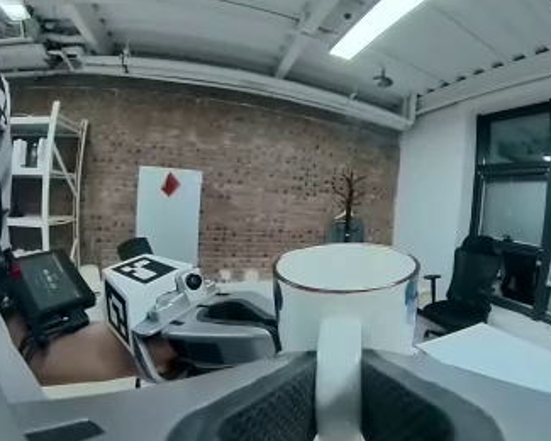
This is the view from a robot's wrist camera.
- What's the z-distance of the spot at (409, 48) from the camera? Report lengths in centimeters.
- 196.2 centimeters
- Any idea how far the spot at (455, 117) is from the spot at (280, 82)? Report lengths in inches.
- 79.5 inches
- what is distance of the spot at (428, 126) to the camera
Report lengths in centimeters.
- 279.2 centimeters
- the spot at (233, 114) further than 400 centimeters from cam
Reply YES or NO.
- NO
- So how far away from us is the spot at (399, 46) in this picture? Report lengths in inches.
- 78.1 inches
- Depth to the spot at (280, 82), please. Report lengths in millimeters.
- 2503 millimeters
